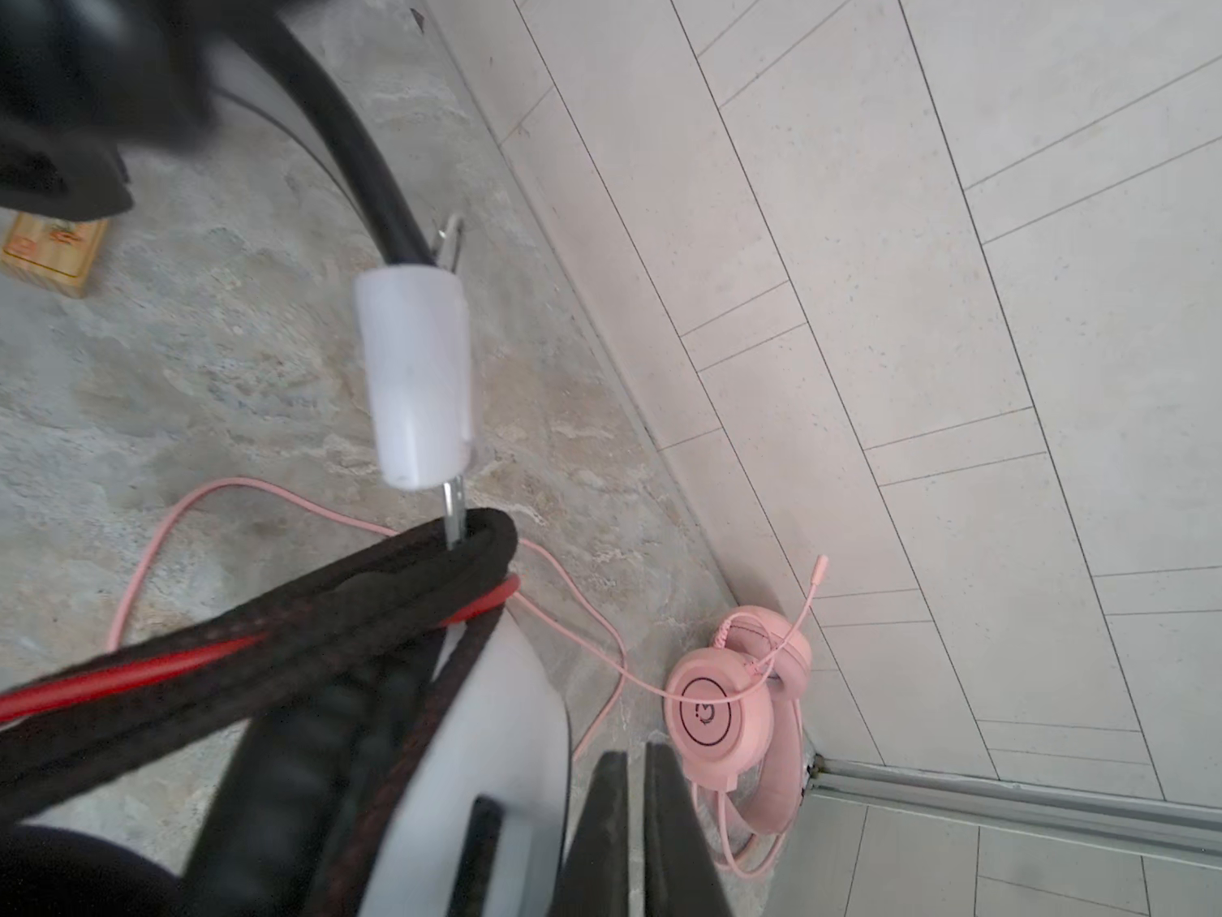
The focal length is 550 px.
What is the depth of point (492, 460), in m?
0.442
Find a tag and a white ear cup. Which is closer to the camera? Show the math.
Tag: pixel (415, 366), depth ≈ 9.8 cm
White ear cup: pixel (721, 713), depth ≈ 47.2 cm
Depths: 9.8 < 47.2
Answer: tag
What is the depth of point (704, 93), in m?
0.433
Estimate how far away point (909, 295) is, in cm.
42.5
